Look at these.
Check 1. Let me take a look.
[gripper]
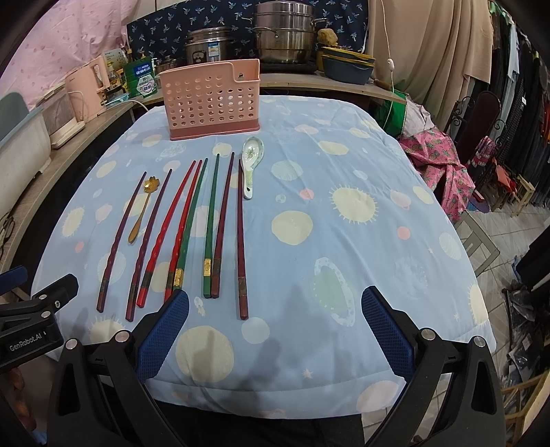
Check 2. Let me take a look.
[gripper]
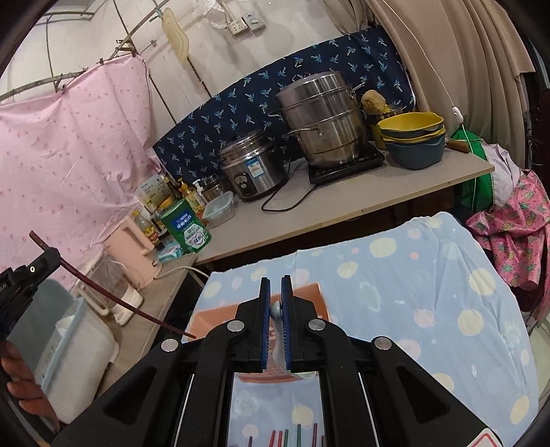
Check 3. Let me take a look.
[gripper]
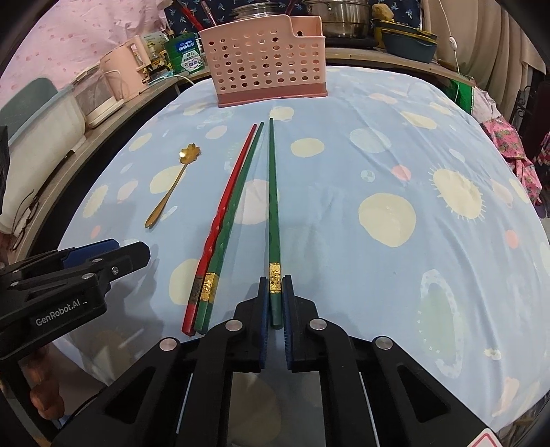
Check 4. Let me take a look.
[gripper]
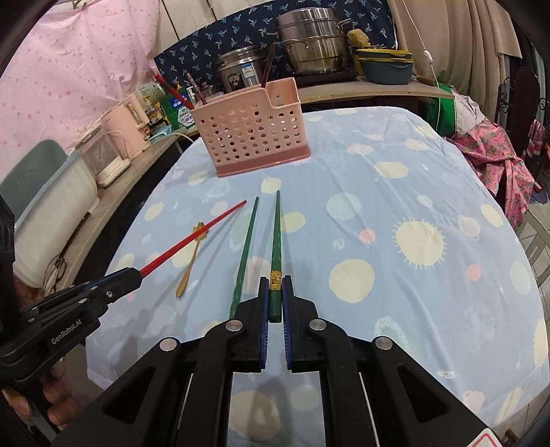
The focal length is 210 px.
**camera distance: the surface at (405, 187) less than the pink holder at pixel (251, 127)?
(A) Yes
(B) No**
(A)

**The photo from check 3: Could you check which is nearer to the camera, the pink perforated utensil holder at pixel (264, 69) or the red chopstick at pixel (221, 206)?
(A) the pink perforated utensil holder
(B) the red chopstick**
(B)

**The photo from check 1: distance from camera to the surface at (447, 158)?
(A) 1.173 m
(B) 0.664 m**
(B)

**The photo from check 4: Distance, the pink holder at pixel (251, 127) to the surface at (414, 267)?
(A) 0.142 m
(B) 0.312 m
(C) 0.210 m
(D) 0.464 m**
(B)

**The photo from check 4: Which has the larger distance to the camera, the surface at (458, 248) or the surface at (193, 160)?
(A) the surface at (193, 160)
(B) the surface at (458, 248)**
(A)

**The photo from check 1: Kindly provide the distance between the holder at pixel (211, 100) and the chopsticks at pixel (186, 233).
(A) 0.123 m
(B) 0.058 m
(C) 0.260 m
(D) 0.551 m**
(C)

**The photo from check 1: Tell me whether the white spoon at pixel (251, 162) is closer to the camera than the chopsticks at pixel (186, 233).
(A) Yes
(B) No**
(B)

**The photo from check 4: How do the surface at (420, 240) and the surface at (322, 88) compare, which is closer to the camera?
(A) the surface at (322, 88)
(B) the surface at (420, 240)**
(B)

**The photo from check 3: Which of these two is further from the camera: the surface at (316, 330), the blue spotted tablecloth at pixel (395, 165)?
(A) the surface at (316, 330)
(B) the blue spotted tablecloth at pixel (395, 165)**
(B)

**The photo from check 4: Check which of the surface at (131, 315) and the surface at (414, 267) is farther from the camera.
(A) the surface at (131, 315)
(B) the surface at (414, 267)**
(A)

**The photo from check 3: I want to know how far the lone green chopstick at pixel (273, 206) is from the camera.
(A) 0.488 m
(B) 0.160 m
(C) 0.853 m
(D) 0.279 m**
(B)

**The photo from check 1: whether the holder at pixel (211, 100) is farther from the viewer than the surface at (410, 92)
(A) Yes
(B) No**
(B)

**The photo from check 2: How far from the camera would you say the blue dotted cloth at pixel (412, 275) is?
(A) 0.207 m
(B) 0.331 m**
(B)

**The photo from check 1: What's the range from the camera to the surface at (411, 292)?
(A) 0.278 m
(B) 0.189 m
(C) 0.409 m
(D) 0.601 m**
(B)

